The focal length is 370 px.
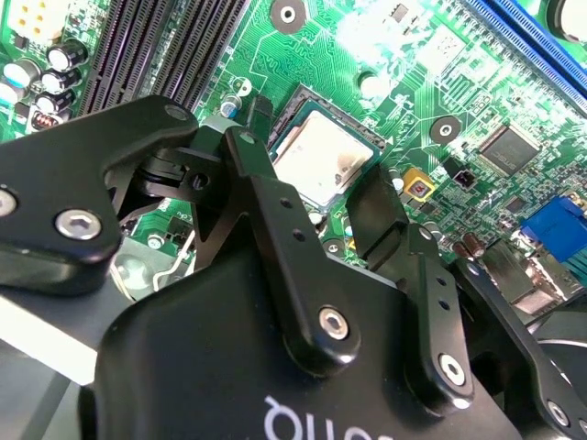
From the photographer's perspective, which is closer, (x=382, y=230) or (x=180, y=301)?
(x=180, y=301)

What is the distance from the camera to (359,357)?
73 millimetres

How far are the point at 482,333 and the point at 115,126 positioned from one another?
11.8 centimetres

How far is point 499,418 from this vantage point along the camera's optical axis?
0.265ft

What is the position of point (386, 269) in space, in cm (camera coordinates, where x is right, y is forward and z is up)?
(3.1, 11.8, -1.7)

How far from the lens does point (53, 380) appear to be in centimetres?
21.0

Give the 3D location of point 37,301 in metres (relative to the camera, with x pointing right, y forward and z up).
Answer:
(-0.043, 0.060, -0.014)

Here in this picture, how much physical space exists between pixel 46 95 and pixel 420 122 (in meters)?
0.14

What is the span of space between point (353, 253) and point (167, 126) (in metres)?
0.12

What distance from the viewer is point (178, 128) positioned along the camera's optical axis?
10.0cm

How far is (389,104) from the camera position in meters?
0.14

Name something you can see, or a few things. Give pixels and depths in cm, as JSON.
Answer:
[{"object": "cpu", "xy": [322, 160], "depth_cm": 14.5}]

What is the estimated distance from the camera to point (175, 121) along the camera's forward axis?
10.2 cm

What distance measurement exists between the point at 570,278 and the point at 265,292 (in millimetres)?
152

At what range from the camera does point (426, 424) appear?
2.69 inches

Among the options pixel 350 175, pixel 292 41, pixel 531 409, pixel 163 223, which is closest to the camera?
pixel 531 409

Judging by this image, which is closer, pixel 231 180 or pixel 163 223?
pixel 231 180

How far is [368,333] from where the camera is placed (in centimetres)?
7.9
